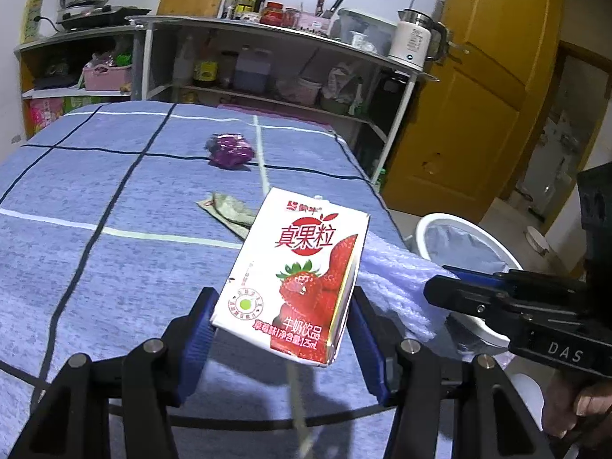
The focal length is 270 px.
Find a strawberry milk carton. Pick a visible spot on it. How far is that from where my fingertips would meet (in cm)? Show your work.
Where the fingertips would meet: pixel (280, 292), depth ≈ 13.1 cm
Strawberry milk carton: pixel (298, 280), depth ≈ 11.0 cm
Forward = object depth − fingertip depth = 11.0 − 13.1 = -2.1 cm
Right of the fingertips ≈ 0.7 cm
Down from the fingertips ≈ -1.1 cm
Distance = √(forward² + right² + down²) = √((-2.1)² + 0.7² + (-1.1)²) = 2.5 cm
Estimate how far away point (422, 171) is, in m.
1.229
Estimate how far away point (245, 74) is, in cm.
109.7
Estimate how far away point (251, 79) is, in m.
1.115
